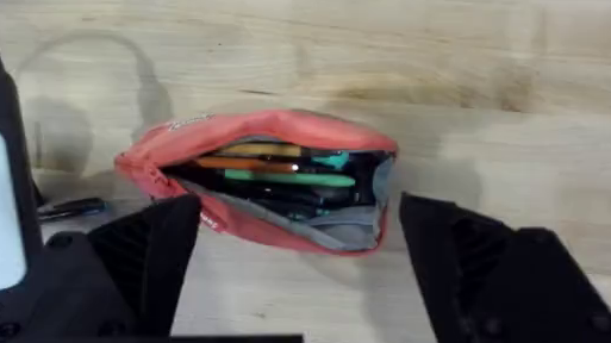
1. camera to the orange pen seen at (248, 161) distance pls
0.368 meters from the camera.
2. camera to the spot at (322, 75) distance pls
0.398 meters from the camera.
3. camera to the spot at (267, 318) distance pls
0.415 meters from the camera.
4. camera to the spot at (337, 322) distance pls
0.410 meters from the camera.
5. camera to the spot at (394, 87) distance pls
0.394 meters from the camera.
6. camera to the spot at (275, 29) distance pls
0.398 meters from the camera.
